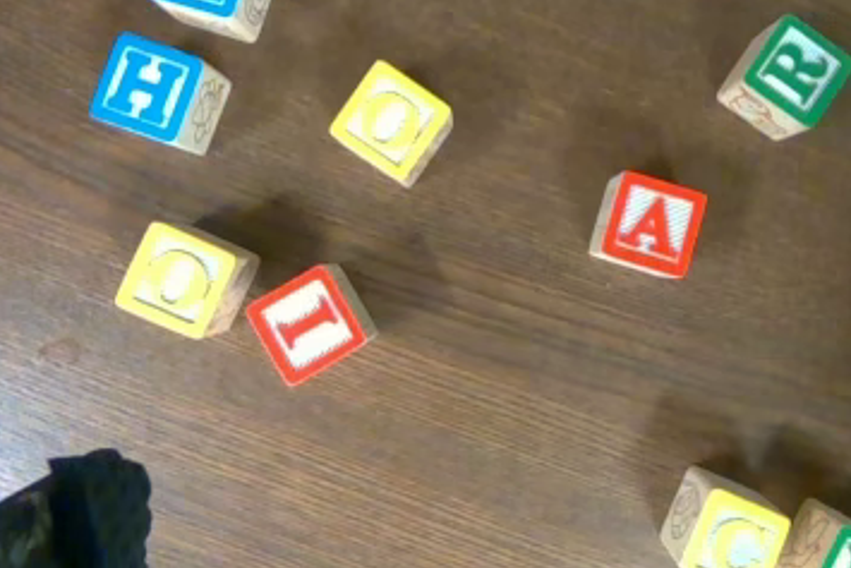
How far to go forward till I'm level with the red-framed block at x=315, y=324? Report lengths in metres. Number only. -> 0.143
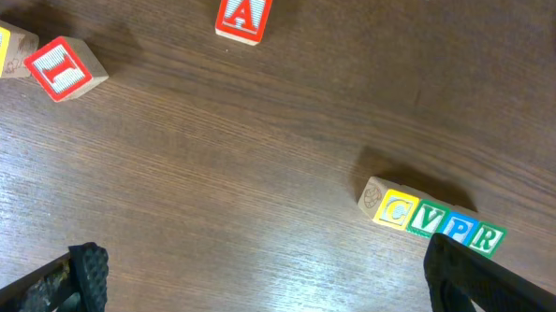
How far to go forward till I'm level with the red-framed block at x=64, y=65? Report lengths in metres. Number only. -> 0.119
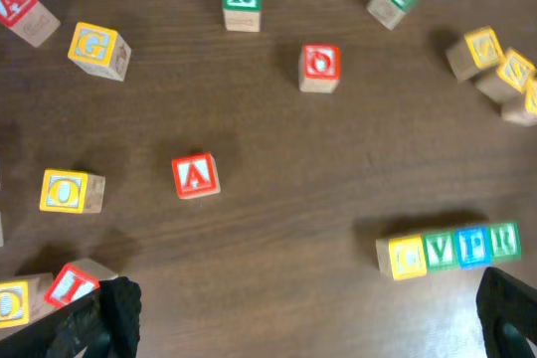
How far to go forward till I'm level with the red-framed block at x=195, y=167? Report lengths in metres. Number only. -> 0.160
